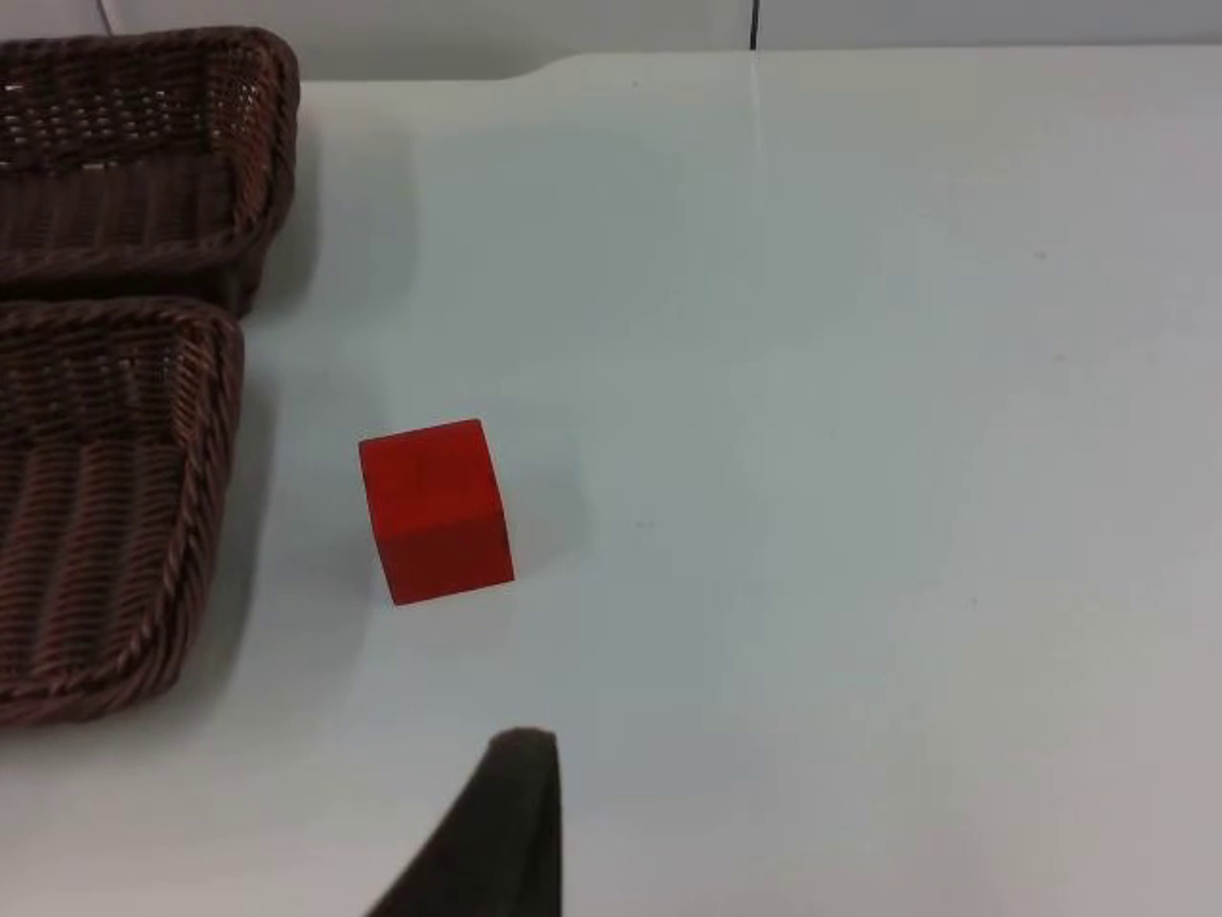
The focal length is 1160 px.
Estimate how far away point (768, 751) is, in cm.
42.0
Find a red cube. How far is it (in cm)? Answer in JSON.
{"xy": [430, 478], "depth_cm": 44.3}
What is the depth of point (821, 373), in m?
0.54
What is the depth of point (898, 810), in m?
0.41
